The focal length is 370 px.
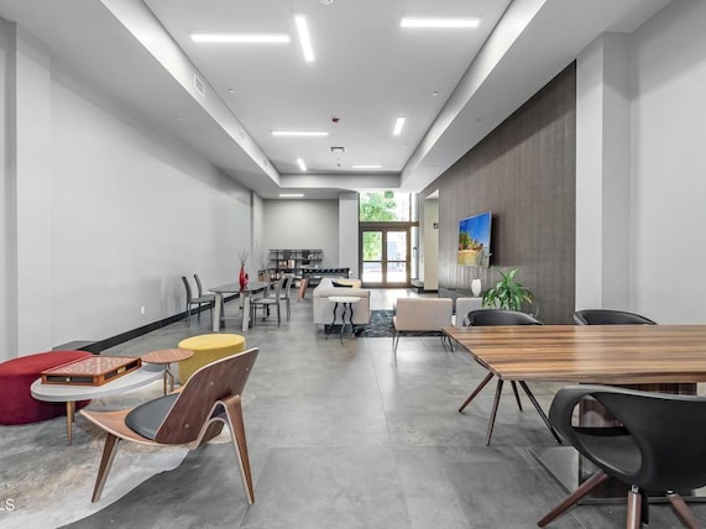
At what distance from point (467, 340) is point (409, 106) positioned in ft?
18.5

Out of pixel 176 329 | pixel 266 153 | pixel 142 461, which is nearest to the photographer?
pixel 142 461

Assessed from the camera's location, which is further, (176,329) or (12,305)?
(176,329)

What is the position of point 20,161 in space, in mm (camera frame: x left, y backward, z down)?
(3279, -3708, -1020)

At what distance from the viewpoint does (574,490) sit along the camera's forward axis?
2030 millimetres

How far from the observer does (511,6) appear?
3.88 m

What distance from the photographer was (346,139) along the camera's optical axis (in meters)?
8.50

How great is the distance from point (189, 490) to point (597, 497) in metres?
2.23

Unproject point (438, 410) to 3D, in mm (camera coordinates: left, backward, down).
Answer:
(-722, -3126, 1235)

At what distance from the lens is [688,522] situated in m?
1.63

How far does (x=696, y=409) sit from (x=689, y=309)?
8.06 feet

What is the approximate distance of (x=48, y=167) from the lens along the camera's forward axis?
4044 millimetres

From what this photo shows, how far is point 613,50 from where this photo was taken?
370 cm

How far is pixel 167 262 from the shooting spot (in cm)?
687

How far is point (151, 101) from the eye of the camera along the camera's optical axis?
5.45 m

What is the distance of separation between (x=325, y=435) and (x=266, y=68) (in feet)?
16.1

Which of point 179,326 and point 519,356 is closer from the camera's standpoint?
point 519,356

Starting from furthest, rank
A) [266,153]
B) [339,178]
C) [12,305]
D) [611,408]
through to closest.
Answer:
[339,178] > [266,153] > [12,305] > [611,408]

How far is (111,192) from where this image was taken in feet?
17.4

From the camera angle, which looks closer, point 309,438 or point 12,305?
point 309,438

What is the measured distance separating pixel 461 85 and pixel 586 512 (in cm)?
550

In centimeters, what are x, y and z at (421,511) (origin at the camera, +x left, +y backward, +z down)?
(-35, -191, 127)

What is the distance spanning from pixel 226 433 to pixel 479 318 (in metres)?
2.20
